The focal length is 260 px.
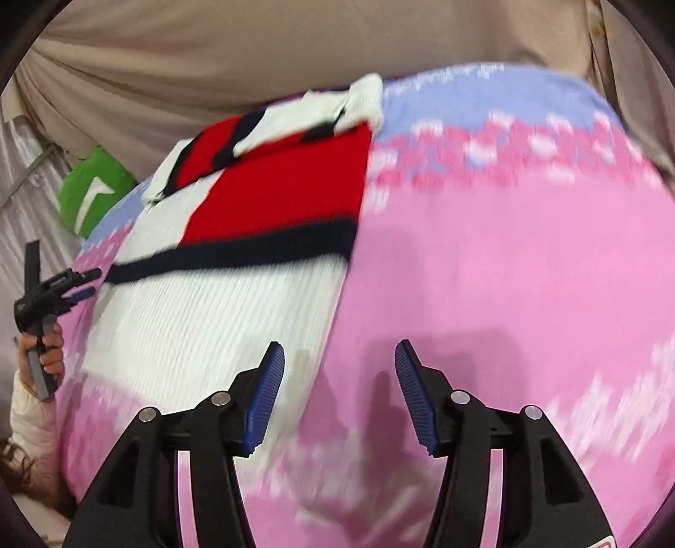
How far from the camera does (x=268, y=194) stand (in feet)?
0.880

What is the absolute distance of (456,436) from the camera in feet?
0.198

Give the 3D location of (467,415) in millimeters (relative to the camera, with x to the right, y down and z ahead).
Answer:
(39, 41, 65)

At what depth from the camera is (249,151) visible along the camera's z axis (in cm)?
32.1

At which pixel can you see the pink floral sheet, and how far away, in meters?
(506, 274), 0.157 meters

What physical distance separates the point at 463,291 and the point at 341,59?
0.410m

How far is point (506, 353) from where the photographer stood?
131mm

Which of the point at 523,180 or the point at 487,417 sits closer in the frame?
the point at 487,417

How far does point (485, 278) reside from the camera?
0.162 meters

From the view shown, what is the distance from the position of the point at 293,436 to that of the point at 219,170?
0.373 metres

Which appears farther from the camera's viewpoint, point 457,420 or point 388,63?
point 388,63

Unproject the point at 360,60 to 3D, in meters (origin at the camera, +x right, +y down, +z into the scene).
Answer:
(0.034, -0.363, 0.311)

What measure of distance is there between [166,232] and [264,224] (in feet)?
0.660

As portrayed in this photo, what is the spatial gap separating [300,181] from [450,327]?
0.678 ft

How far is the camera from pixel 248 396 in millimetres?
78

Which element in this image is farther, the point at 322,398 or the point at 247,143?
the point at 247,143

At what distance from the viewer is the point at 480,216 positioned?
189mm

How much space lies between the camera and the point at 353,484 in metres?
0.115
